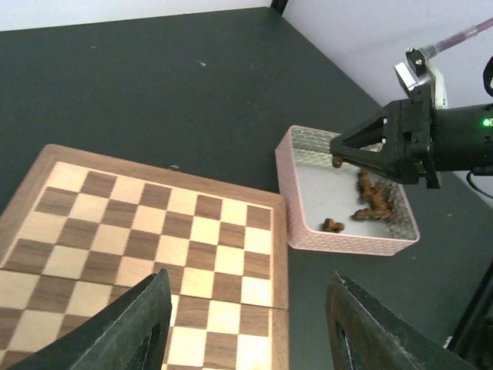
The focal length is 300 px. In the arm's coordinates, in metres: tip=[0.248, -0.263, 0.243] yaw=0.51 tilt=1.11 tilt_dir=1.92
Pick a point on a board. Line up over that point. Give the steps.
Board: pixel (93, 223)
Where the gripper would land: (177, 364)
Gap right in the picture ≈ -0.101 m
Gap up in the picture ≈ 0.118 m
Picture right, in the arm's axes = (cos(yaw), sin(yaw)) = (cos(0.51), sin(0.51)) = (0.873, 0.488)
Picture up, in the arm's axes = (-sin(yaw), cos(yaw)) = (-0.488, 0.873)
Move = gap right × picture right + gap up × picture up = -0.101 × (0.873, 0.488) + 0.118 × (-0.488, 0.873) = (-0.146, 0.054) m
Target = tip + move = (0.248, -0.263) + (-0.146, 0.054) = (0.102, -0.209) m
Length of the move = √((-0.146)² + 0.054²) = 0.156 m
Lined up already (within 0.02 m)? 0.156 ≥ 0.02, so no
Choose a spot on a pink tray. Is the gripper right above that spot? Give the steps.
Pink tray: pixel (319, 192)
Where the gripper would land: (177, 364)
Gap right in the picture ≈ 0.177 m
Gap up in the picture ≈ 0.233 m
Picture right, in the arm's axes = (cos(yaw), sin(yaw)) = (cos(0.51), sin(0.51)) = (0.873, 0.488)
Picture up, in the arm's axes = (-sin(yaw), cos(yaw)) = (-0.488, 0.873)
Move = gap right × picture right + gap up × picture up = 0.177 × (0.873, 0.488) + 0.233 × (-0.488, 0.873) = (0.041, 0.290) m
Target = tip + move = (0.248, -0.263) + (0.041, 0.290) = (0.289, 0.027) m
Length of the move = √(0.041² + 0.290²) = 0.293 m
Lined up (within 0.02 m)? 0.293 ≥ 0.02, so no
